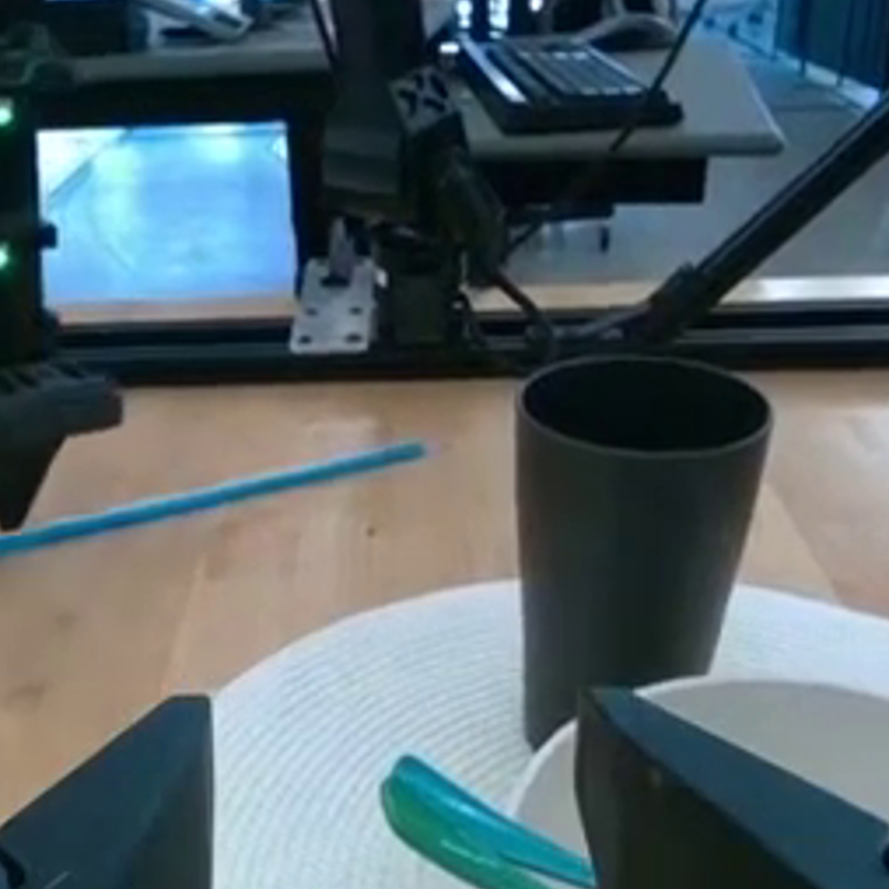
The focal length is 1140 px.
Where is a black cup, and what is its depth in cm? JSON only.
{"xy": [617, 628], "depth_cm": 34.9}
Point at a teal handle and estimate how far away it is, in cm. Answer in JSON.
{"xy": [432, 838], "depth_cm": 24.8}
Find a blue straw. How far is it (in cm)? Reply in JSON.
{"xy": [362, 463], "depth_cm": 61.4}
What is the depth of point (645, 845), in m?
0.090
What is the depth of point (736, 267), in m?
0.674
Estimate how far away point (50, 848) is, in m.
0.074
